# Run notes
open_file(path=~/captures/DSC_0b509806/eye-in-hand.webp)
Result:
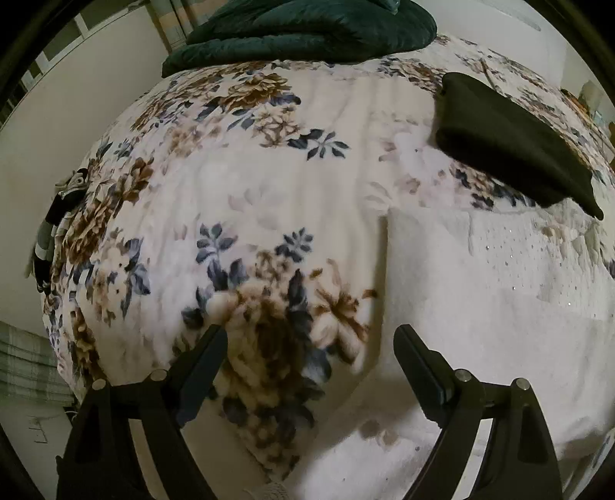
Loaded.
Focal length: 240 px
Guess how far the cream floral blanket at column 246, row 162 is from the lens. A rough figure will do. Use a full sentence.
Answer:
From the viewpoint of this photo, the cream floral blanket at column 246, row 162 is 0.28 meters away.
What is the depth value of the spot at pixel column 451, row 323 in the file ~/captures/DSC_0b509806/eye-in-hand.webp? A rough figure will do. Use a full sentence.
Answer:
Along the camera's viewing axis, the spot at pixel column 451, row 323 in the file ~/captures/DSC_0b509806/eye-in-hand.webp is 0.16 meters out.
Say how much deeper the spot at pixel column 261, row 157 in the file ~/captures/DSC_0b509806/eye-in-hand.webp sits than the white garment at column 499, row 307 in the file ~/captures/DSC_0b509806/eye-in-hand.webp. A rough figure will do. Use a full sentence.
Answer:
The range offset of the spot at pixel column 261, row 157 in the file ~/captures/DSC_0b509806/eye-in-hand.webp beyond the white garment at column 499, row 307 in the file ~/captures/DSC_0b509806/eye-in-hand.webp is 0.12 meters.
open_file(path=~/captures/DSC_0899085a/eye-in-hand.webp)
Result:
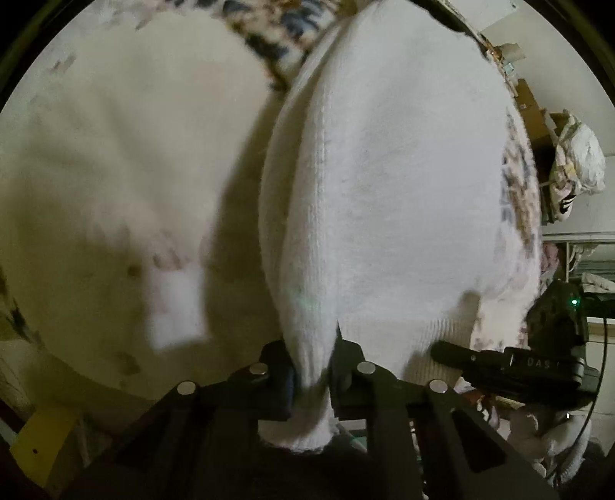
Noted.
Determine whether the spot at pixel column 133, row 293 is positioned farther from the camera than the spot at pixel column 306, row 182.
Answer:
Yes.
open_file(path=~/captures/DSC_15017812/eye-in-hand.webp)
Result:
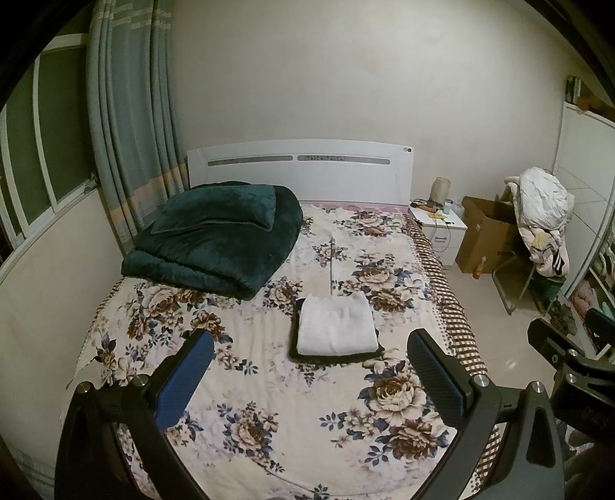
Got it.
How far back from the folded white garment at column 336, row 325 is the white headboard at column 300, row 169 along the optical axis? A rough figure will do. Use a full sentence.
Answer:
Depth-wise, the white headboard at column 300, row 169 exceeds the folded white garment at column 336, row 325 by 0.96 meters.
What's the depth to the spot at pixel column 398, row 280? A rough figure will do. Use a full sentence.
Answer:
The spot at pixel column 398, row 280 has a depth from the camera of 1.02 meters.
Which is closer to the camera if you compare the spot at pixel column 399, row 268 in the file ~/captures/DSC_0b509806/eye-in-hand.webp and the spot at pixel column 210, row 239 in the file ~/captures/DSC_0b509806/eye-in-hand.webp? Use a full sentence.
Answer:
Comparing the spot at pixel column 399, row 268 in the file ~/captures/DSC_0b509806/eye-in-hand.webp with the spot at pixel column 210, row 239 in the file ~/captures/DSC_0b509806/eye-in-hand.webp, the nearer to the camera is the spot at pixel column 399, row 268 in the file ~/captures/DSC_0b509806/eye-in-hand.webp.
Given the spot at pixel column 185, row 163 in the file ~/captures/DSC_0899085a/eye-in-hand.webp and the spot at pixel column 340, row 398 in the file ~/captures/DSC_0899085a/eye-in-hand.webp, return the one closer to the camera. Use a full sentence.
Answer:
Of the spot at pixel column 185, row 163 in the file ~/captures/DSC_0899085a/eye-in-hand.webp and the spot at pixel column 340, row 398 in the file ~/captures/DSC_0899085a/eye-in-hand.webp, the shallower in depth is the spot at pixel column 340, row 398 in the file ~/captures/DSC_0899085a/eye-in-hand.webp.
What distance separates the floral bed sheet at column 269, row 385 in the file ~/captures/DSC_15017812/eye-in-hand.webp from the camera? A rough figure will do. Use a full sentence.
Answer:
Along the camera's viewing axis, the floral bed sheet at column 269, row 385 in the file ~/captures/DSC_15017812/eye-in-hand.webp is 0.64 meters out.
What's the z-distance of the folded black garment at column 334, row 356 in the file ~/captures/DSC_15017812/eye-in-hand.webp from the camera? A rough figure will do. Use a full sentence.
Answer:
In camera coordinates, the folded black garment at column 334, row 356 in the file ~/captures/DSC_15017812/eye-in-hand.webp has a depth of 0.72 meters.
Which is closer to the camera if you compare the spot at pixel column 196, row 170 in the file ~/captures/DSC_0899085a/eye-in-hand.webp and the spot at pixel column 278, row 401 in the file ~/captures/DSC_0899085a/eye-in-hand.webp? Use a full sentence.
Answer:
In the depth comparison of the spot at pixel column 196, row 170 in the file ~/captures/DSC_0899085a/eye-in-hand.webp and the spot at pixel column 278, row 401 in the file ~/captures/DSC_0899085a/eye-in-hand.webp, the closer one is the spot at pixel column 278, row 401 in the file ~/captures/DSC_0899085a/eye-in-hand.webp.
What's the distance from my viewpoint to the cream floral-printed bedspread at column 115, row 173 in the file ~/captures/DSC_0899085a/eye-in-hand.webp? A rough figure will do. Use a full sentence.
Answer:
The distance between the camera and the cream floral-printed bedspread at column 115, row 173 in the file ~/captures/DSC_0899085a/eye-in-hand.webp comes out to 0.11 meters.
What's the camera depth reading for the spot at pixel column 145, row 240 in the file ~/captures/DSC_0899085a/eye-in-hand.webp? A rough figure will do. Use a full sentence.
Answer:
The depth of the spot at pixel column 145, row 240 in the file ~/captures/DSC_0899085a/eye-in-hand.webp is 0.12 meters.
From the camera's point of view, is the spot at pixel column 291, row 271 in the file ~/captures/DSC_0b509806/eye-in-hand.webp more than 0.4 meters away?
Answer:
No.
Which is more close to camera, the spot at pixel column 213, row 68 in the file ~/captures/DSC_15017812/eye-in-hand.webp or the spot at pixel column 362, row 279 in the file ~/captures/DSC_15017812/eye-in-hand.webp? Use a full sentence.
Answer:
Looking at the spot at pixel column 213, row 68 in the file ~/captures/DSC_15017812/eye-in-hand.webp and the spot at pixel column 362, row 279 in the file ~/captures/DSC_15017812/eye-in-hand.webp, what sits nearer the lens is the spot at pixel column 362, row 279 in the file ~/captures/DSC_15017812/eye-in-hand.webp.
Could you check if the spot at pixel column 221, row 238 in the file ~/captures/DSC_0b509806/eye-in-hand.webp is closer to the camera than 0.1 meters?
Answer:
No.
